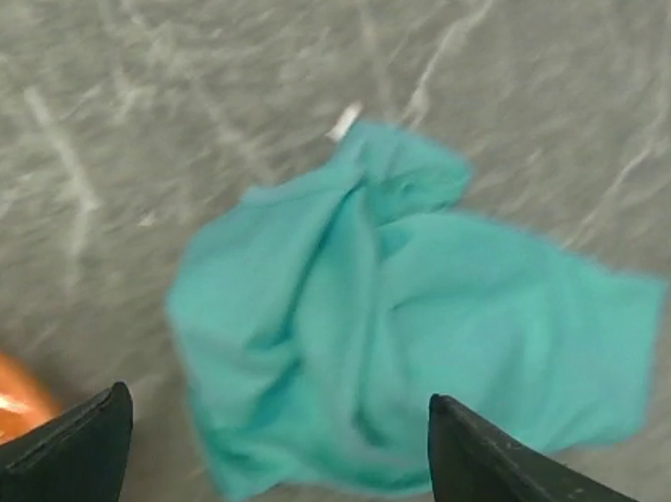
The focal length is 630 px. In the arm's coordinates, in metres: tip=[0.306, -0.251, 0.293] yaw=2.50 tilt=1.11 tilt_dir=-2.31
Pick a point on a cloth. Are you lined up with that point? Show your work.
Cloth: pixel (340, 299)
Where the gripper would land, going straight down: (220, 446)
Offset right in the picture ≈ 0.064 m
Offset up in the picture ≈ 0.084 m
Picture right, in the arm's axes = (cos(yaw), sin(yaw)) = (cos(2.50), sin(2.50)) = (-0.801, 0.598)
Picture up, in the arm's axes = (-sin(yaw), cos(yaw)) = (-0.598, -0.801)
Move = offset right × picture right + offset up × picture up = 0.064 × (-0.801, 0.598) + 0.084 × (-0.598, -0.801) = (-0.101, -0.029) m
Target = tip + move = (0.306, -0.251) + (-0.101, -0.029) = (0.205, -0.280) m
Distance to move = √((-0.101)² + (-0.029)²) = 0.105 m
Lined up (within 0.02 m)? 0.105 ≥ 0.02, so no
